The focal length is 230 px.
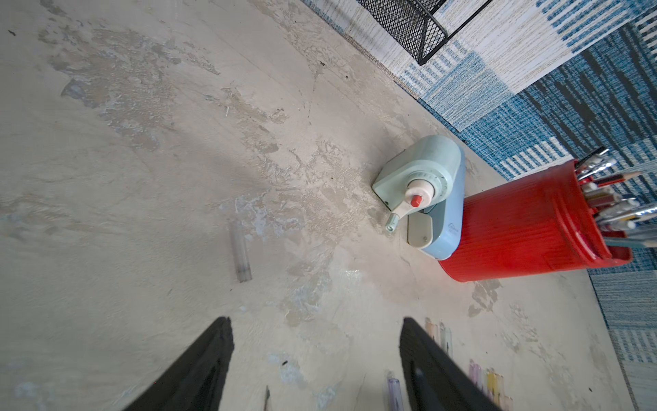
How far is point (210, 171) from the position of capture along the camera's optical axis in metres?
0.202

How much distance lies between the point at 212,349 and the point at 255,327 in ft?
0.379

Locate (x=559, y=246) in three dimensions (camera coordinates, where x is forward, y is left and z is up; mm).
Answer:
(216, -228, -41)

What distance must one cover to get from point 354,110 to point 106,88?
0.905 feet

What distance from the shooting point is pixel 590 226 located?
0.644 ft

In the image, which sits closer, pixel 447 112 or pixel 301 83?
pixel 301 83

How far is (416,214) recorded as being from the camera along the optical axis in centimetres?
30.1

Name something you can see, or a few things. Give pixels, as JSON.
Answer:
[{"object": "loose clear cover", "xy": [241, 258]}]

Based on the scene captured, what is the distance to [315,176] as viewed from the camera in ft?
0.846

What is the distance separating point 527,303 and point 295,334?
44.1 centimetres

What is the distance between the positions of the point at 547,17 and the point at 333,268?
48.4 centimetres

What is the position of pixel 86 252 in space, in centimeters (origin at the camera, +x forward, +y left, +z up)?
(14.5, 14.6, -3.2)

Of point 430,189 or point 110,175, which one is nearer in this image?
point 110,175

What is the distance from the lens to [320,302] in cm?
20.9

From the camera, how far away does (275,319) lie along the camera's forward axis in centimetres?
18.6

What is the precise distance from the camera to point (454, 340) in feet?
0.908

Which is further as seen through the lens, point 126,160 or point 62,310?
point 126,160

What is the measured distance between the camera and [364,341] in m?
0.217
